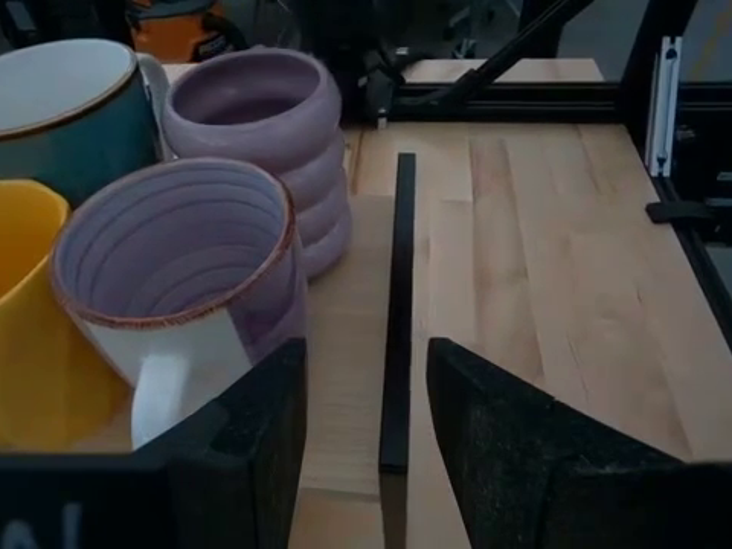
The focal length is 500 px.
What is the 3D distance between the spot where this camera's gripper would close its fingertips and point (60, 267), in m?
0.122

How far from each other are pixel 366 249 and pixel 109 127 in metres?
0.158

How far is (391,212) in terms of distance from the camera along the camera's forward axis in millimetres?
331

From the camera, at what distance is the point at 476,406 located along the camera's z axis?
0.262 feet

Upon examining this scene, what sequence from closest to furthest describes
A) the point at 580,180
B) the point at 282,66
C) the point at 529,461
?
the point at 529,461 < the point at 282,66 < the point at 580,180

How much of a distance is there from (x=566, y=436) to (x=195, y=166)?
0.182m

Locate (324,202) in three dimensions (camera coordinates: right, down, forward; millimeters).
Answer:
(-22, -38, 256)

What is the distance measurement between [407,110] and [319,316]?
1.631 feet

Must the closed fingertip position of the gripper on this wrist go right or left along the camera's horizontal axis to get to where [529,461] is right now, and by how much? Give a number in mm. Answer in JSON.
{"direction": "right", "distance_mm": 19}

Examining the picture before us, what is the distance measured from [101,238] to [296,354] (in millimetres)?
131

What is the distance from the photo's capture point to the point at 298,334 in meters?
0.196

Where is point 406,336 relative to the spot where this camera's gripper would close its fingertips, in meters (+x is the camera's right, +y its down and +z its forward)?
(0.016, 0.007, 0.112)

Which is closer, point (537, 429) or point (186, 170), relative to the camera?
point (537, 429)

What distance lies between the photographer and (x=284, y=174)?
229 mm

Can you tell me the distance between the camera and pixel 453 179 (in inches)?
23.93

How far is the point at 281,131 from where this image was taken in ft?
0.703

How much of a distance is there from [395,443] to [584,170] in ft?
1.785

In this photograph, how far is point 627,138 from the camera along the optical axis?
2.216 feet

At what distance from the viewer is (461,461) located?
8.7 centimetres

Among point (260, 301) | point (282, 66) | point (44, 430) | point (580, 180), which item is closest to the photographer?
point (260, 301)

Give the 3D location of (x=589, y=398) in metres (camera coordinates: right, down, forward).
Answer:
(0.178, 0.100, 0.407)

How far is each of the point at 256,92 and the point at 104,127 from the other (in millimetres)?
84

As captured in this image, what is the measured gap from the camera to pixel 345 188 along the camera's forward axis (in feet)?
0.900

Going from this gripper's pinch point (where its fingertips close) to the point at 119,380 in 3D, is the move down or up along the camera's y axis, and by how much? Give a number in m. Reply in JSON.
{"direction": "down", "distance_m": 0.031}

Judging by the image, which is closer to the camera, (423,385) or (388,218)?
(388,218)

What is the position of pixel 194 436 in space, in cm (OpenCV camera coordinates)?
(-2.2, 2.1, 6.2)

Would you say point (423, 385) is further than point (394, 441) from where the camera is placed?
Yes
